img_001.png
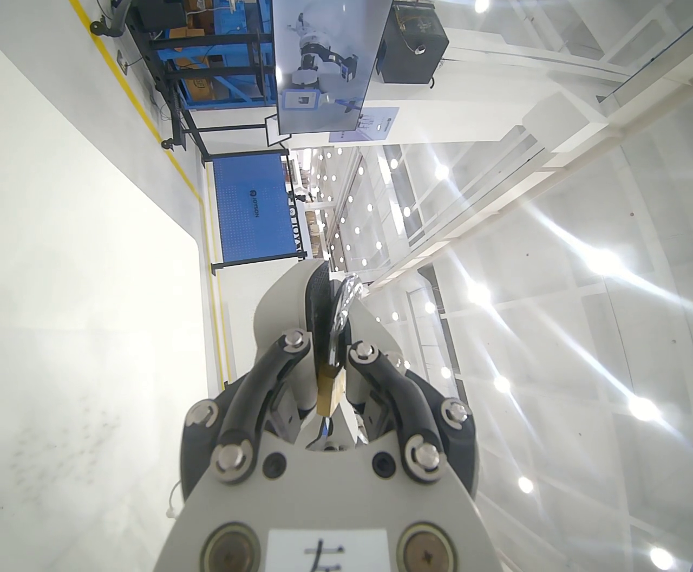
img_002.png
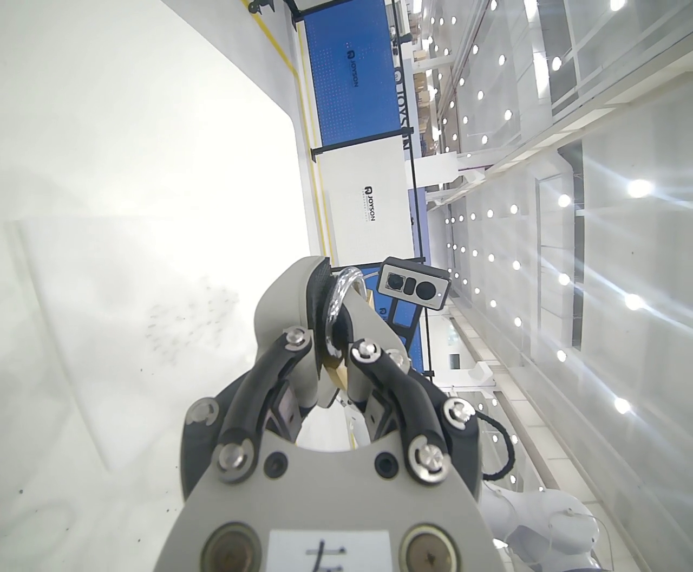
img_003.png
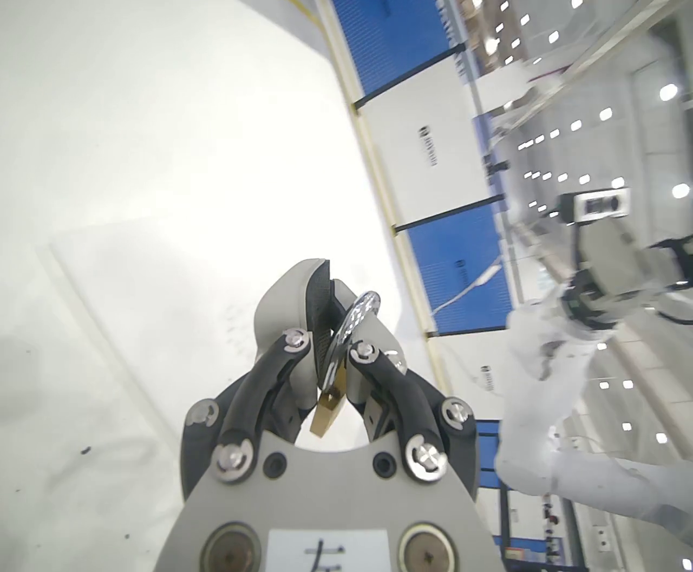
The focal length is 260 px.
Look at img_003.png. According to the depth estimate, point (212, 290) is 0.7 ft from the camera.
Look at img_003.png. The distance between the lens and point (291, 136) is 1.1 ft.
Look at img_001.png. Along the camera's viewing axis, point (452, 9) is 14.9 ft out.
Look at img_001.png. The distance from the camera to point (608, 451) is 14.9 ft.
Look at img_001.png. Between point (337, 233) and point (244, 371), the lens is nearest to point (244, 371).
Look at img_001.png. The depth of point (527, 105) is 11.0 ft.
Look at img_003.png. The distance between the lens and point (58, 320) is 0.4 ft.
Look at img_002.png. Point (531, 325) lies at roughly 19.6 ft from the camera.
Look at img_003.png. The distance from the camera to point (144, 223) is 0.6 ft.
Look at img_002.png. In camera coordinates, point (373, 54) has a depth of 8.6 ft.
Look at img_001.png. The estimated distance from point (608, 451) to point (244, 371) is 22.9 ft.
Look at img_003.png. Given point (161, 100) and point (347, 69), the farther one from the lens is point (347, 69).
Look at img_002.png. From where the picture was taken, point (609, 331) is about 13.6 ft away.
